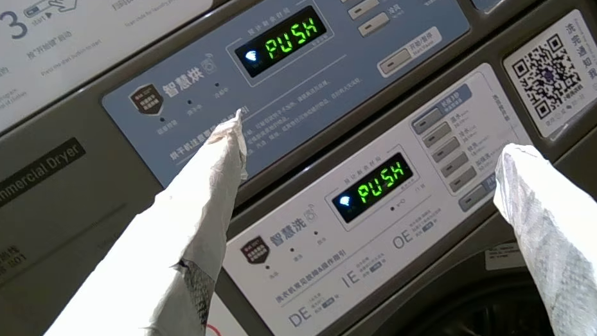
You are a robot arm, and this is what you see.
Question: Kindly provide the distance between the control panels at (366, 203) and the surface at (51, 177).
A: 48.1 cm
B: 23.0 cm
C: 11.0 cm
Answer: B

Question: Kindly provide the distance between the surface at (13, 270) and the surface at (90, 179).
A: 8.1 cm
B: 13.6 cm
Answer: A

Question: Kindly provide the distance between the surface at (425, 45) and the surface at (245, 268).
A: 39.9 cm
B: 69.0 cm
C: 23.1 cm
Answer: C

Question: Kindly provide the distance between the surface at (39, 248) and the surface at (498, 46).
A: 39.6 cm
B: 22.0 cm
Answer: A

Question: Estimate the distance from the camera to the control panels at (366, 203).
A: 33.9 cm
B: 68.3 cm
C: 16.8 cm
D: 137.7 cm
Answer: A

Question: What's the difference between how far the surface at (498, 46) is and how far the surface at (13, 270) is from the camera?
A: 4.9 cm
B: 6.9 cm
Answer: A

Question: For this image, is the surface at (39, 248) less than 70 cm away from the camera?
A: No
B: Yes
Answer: B

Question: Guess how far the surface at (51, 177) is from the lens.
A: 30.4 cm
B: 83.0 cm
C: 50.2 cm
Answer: A

